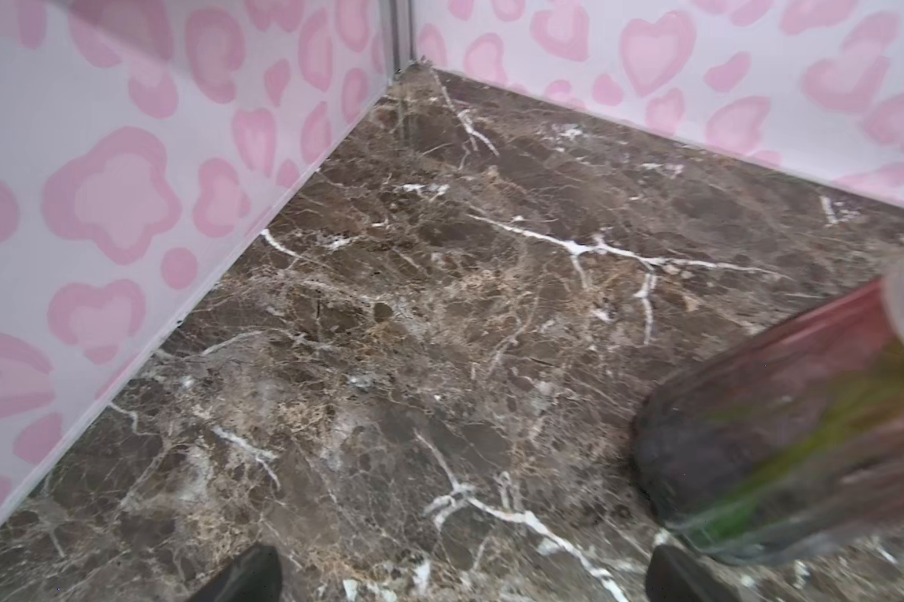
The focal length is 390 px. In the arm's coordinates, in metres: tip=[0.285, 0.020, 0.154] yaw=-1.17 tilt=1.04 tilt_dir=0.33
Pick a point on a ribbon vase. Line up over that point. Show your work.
Ribbon vase: at (808, 420)
Spot straight below the gripper: (434, 589)
Offset right in the image ~ 0.125 m
Offset up in the image ~ 0.043 m
Image right, in the arm's axes = (cos(yaw), sin(yaw)) = (cos(-1.17), sin(-1.17)) = (0.390, -0.921)
Image up, in the arm's axes = (-sin(yaw), cos(yaw)) = (0.921, 0.390)
Move = offset right * image right + offset up * image up = 0.125 * (0.390, -0.921) + 0.043 * (0.921, 0.390) = (0.088, -0.098) m
Goal = tip + move = (0.285, 0.020) + (0.088, -0.098) = (0.373, -0.078) m
Length of the move = sqrt(0.088**2 + (-0.098)**2) = 0.132 m
Lined up to begin with (within 0.02 m)? 0.132 >= 0.02, so no
